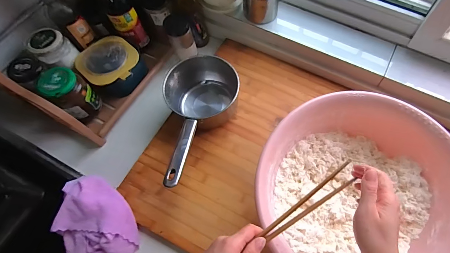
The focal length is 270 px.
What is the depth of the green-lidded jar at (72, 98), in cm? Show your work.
Edge pixels: (40, 73), (99, 111)
True size ~ 14.0 cm
Size in pixels = sqrt((99 - 40)**2 + (111 - 73)**2) = 70 px
Depth = focal length * true size / size in pixels = 270 * 14.0 / 70 = 54.0 cm
